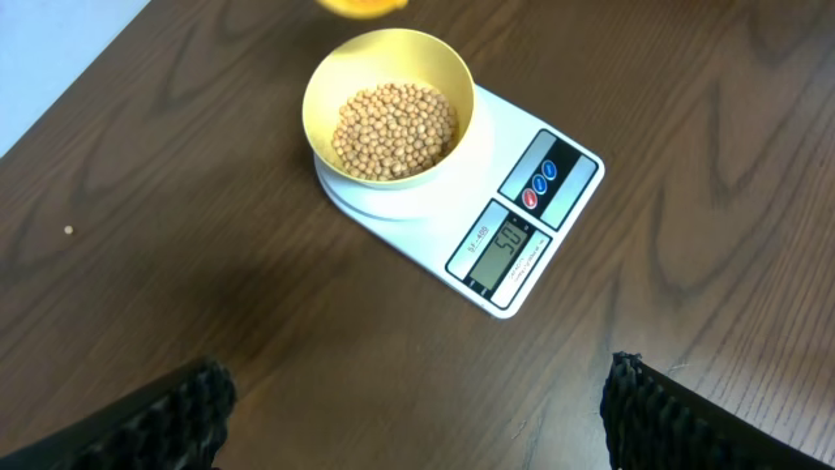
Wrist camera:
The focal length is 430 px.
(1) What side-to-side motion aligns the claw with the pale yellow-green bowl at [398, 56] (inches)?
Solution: left by 0.7
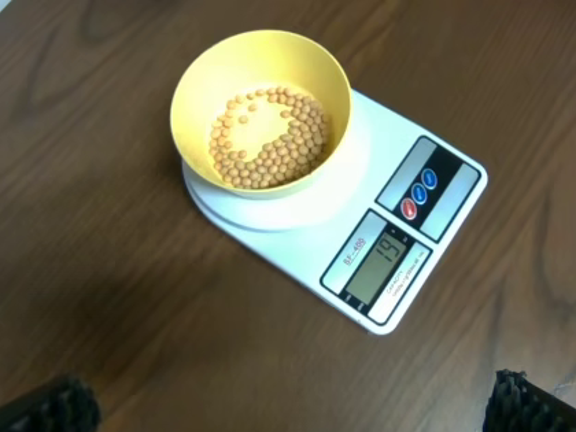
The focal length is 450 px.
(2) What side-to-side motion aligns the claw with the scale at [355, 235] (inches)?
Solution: right by 1.8
